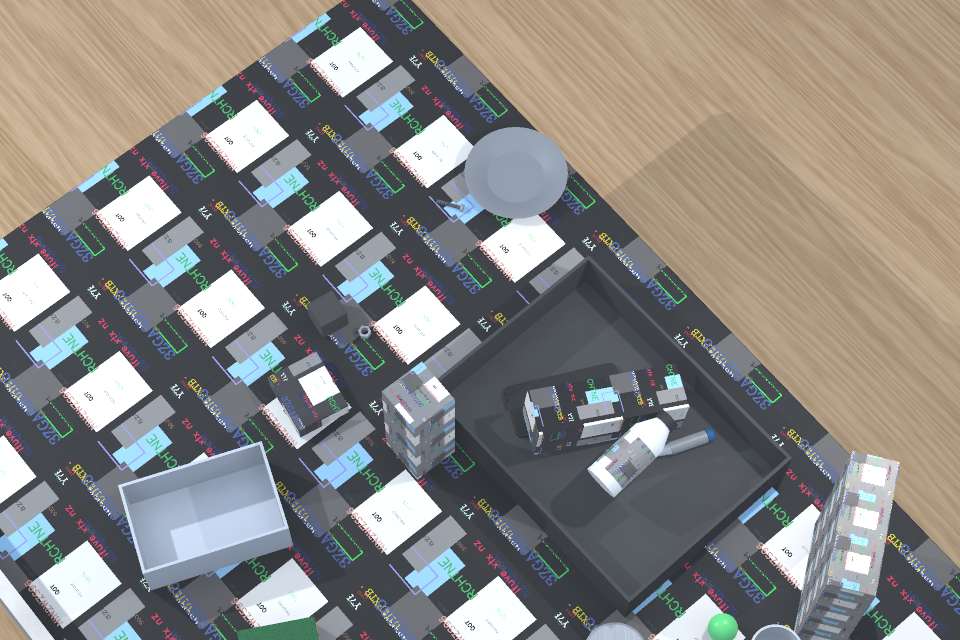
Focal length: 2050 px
Input: Estimate the distance that separates the ball at pixel (722, 627) and the surface at (678, 496). Report lengths in m. Format: JSON
Output: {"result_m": 0.20}
Input: Estimate the distance that separates the block at pixel (327, 314) and the box at pixel (847, 549). Report lengths in m. Format: JSON
Output: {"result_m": 0.81}
Input: Estimate the distance that separates the surface at (433, 390) and the plate at pixel (516, 172). Report lengths in m. Format: JSON
Output: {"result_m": 0.47}
Input: Estimate the distance that separates the surface at (231, 475) and the surface at (677, 256). Report lengths in m. Format: JSON
Output: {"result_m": 1.14}
Input: Estimate the distance that separates the surface at (759, 371) and the surface at (746, 459). Report lengths in m. Format: JSON
Output: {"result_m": 0.13}
Input: Less than 1 meter between the lens and the box at pixel (847, 549)? Format: JSON
Output: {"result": false}
Input: How far does the camera sit from the ball at pixel (722, 627) (m)? Format: JSON
Output: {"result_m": 2.69}
Input: Give me the depth of the block at pixel (327, 314). Report lengths in m. Format: JSON
Output: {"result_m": 2.86}
